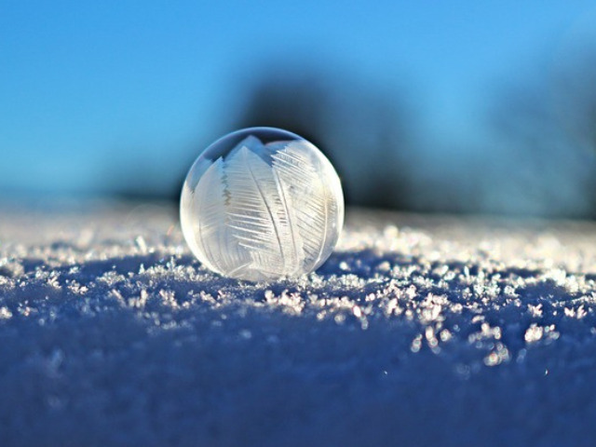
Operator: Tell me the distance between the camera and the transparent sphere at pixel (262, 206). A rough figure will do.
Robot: About 225 mm
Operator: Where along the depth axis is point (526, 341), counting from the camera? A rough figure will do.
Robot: About 195 mm
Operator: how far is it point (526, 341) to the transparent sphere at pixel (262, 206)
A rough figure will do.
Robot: About 70 mm
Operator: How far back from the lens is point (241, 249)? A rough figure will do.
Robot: About 227 mm
